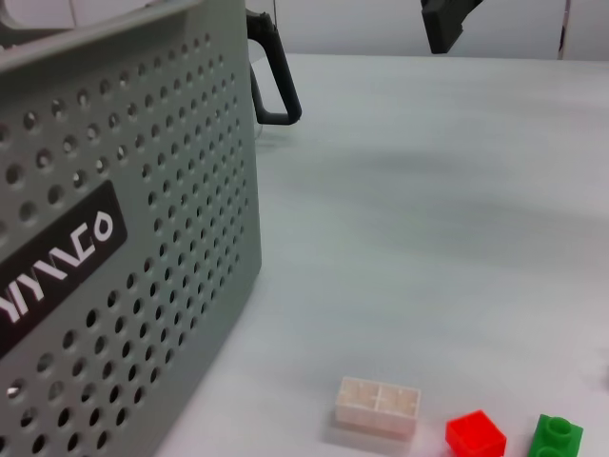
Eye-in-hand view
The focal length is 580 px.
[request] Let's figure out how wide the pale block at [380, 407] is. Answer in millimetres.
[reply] About 19 millimetres.
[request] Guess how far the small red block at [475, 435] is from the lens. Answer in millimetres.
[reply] About 214 millimetres.
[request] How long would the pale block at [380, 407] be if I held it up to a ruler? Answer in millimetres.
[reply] About 32 millimetres.
